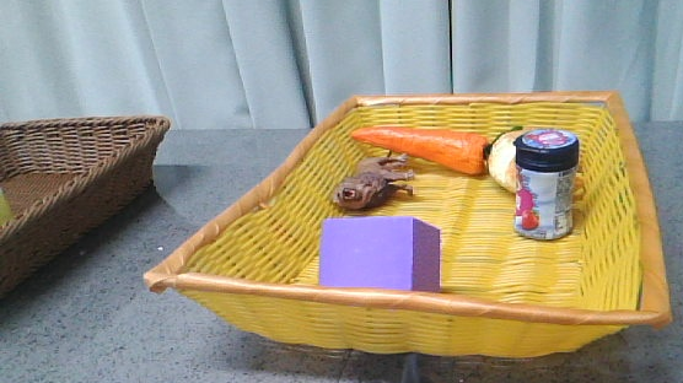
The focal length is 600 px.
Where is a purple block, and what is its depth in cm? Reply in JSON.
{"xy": [380, 254], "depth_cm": 34.7}
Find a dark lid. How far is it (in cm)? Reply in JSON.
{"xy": [547, 156], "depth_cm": 45.1}
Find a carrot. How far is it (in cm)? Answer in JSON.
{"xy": [418, 149], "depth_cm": 60.6}
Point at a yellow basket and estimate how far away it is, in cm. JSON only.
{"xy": [370, 313], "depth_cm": 33.3}
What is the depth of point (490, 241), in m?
0.50
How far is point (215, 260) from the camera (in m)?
0.41
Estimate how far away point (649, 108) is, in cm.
74.6
